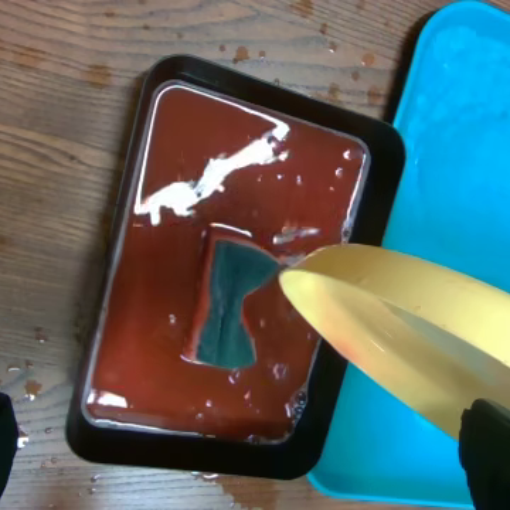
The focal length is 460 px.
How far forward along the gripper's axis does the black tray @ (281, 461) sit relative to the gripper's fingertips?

18.6 centimeters

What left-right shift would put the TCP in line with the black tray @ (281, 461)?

right by 3.3 centimeters

